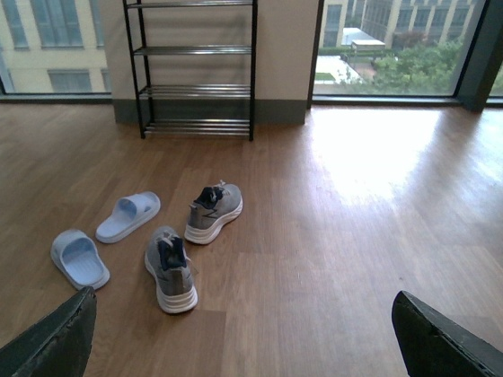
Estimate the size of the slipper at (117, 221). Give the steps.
True size ≈ 21.0 cm
Edges: (96, 236), (155, 195)
Size in pixels = √((155 − 96)² + (236 − 195)²) = 72 px
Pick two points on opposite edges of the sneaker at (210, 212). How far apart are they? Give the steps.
True size ≈ 10.1 cm
Edges: (197, 198), (223, 225)
Size in pixels = √((223 − 197)² + (225 − 198)²) = 37 px
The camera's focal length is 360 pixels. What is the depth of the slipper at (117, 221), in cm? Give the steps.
Distance from the camera = focal length × true size ÷ size in pixels = 360 × 21.0 ÷ 72 = 105.0 cm
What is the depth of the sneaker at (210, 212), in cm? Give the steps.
Distance from the camera = focal length × true size ÷ size in pixels = 360 × 10.1 ÷ 37 = 98.3 cm
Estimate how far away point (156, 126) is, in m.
1.73
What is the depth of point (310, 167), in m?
1.32
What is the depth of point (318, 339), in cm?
68.3
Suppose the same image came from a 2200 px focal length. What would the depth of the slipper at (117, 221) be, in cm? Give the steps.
Distance from the camera = focal length × true size ÷ size in pixels = 2200 × 21.0 ÷ 72 = 641.7 cm
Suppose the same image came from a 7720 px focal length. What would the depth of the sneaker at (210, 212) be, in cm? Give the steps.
Distance from the camera = focal length × true size ÷ size in pixels = 7720 × 10.1 ÷ 37 = 2107.4 cm
